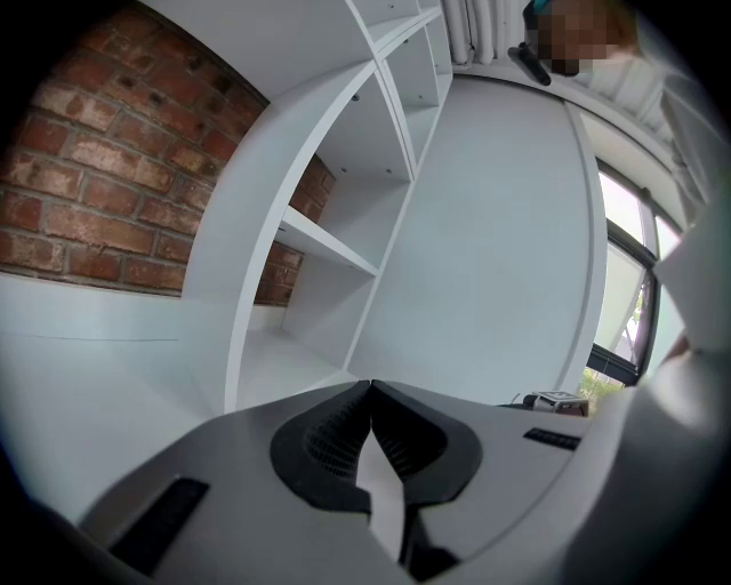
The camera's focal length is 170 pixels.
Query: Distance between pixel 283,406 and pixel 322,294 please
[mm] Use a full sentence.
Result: The Euclidean distance from pixel 283,406 to pixel 322,294 measures 367mm.
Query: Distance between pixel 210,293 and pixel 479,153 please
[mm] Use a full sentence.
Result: The Euclidean distance from pixel 210,293 to pixel 479,153 measures 1088mm.
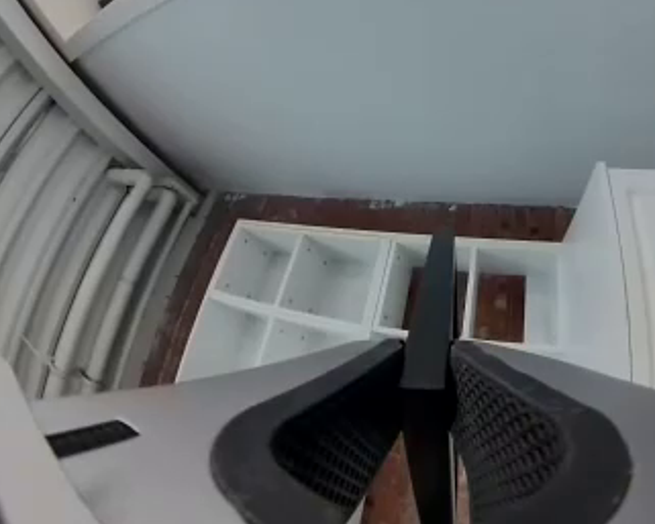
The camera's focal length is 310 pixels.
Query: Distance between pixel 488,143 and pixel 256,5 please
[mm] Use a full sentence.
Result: The Euclidean distance from pixel 488,143 to pixel 256,5 measures 808mm.
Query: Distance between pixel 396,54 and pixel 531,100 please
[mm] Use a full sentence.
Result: The Euclidean distance from pixel 396,54 to pixel 531,100 measures 394mm.
